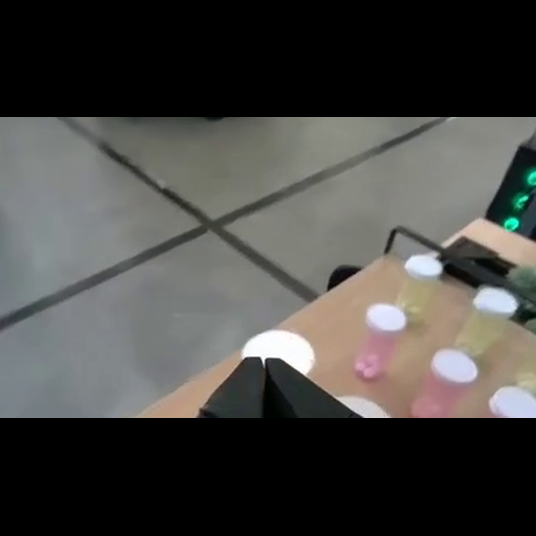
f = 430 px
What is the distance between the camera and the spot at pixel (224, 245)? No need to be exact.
2.1 m

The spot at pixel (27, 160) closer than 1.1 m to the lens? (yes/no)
no

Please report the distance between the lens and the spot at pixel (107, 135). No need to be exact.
3.0 m

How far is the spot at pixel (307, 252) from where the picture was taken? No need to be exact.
2.1 m

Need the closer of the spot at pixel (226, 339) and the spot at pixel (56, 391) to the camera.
the spot at pixel (56, 391)

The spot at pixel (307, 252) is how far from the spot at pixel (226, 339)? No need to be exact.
0.7 m

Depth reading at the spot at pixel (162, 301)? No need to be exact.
1.8 m

